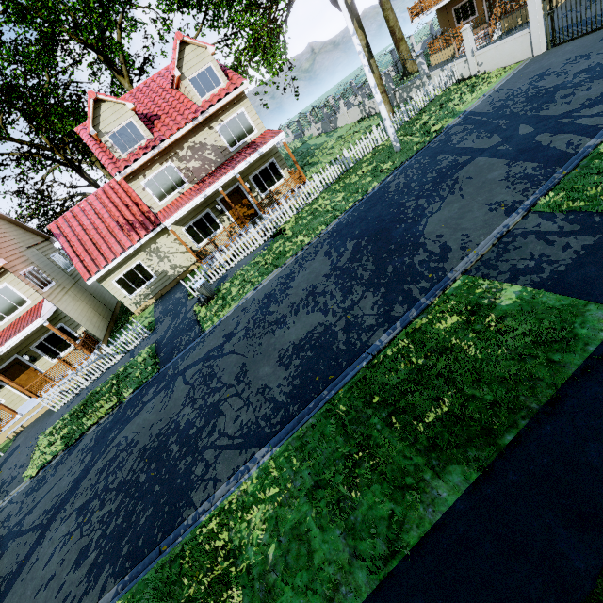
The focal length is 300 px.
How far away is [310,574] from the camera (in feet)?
13.4

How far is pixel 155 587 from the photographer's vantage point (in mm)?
5215

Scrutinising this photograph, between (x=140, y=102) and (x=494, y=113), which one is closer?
(x=494, y=113)

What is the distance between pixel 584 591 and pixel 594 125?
1042 cm

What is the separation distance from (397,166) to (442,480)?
13015 mm

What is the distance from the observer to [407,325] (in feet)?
21.3

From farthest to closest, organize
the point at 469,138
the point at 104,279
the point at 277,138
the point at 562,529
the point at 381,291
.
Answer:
the point at 104,279
the point at 277,138
the point at 469,138
the point at 381,291
the point at 562,529

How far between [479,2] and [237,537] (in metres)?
35.8

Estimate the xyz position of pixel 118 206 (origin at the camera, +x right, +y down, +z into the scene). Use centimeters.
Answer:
(-1087, -562, 1789)

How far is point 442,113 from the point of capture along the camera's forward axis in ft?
51.1

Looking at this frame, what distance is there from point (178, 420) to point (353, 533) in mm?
6081

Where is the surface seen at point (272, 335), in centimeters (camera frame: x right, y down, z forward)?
(-87, 104, 908)

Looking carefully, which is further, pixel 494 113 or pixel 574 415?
pixel 494 113

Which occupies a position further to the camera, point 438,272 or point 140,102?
point 140,102

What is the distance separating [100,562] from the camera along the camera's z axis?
20.8ft

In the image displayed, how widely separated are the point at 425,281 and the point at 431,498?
4668mm

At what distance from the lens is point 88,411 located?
39.4 feet

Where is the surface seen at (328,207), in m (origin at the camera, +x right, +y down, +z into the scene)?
(1.27, -4.42, 14.21)

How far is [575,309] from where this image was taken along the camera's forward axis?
4.69 meters

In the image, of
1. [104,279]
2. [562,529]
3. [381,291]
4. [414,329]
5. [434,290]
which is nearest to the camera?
[562,529]

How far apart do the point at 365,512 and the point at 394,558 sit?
0.63 m

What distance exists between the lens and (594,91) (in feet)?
30.2

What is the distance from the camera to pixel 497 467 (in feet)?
12.5
